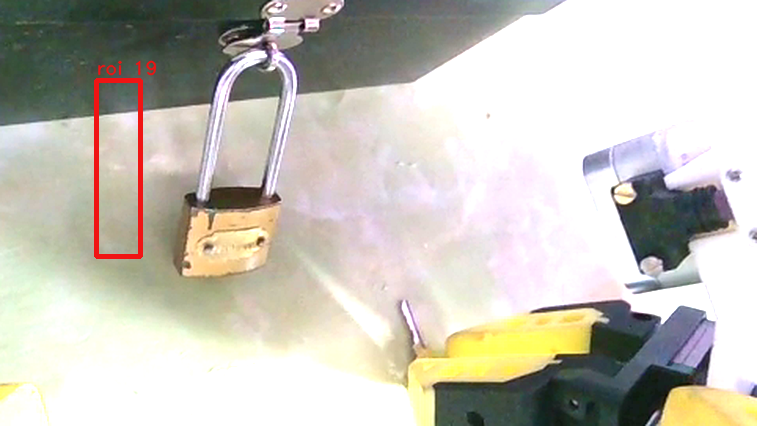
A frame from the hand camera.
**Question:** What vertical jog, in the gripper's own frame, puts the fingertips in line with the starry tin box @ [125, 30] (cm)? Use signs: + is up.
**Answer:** 3.6

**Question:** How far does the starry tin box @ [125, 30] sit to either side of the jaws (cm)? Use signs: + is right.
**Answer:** -5.1

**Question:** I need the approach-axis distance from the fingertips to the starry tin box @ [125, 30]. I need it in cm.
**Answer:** 6.7

